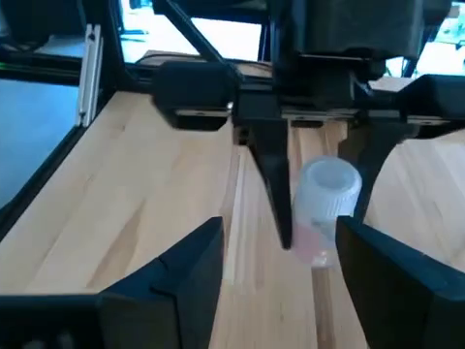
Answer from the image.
The ribbed white cap at (329,184) is located 7.1 centimetres from the end effector's fingertips.
